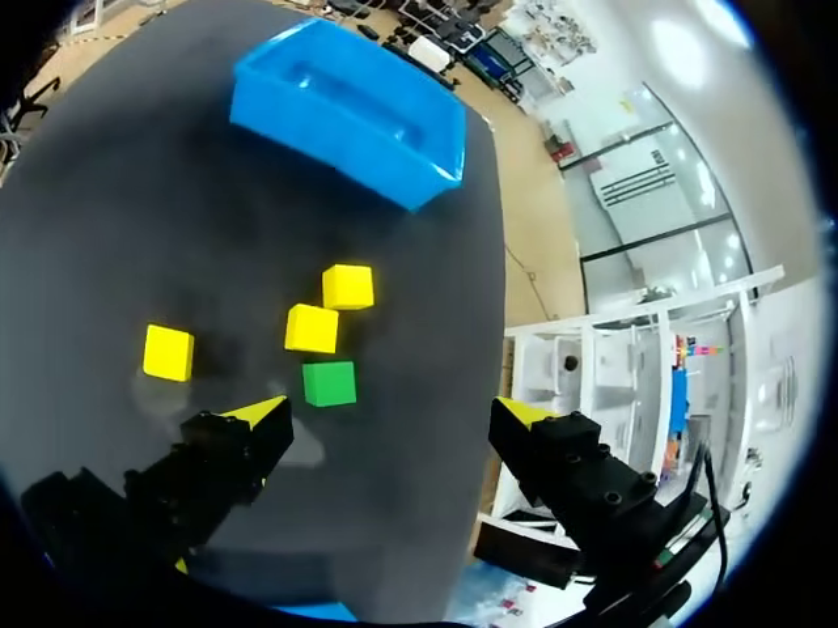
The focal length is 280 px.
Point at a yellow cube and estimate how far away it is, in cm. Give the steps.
Location: (347, 284)
Endpoints: (324, 287), (372, 287)
Size in pixels = 372 - 324 = 48 px
Physical size: about 3.7 cm
Distance = focal length * physical size / size in pixels = 280 * 3.7 / 48 = 21.6 cm
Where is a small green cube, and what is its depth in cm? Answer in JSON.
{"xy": [327, 380], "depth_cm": 17.8}
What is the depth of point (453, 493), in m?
0.245
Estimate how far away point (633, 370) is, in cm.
87.6
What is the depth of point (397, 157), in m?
0.214
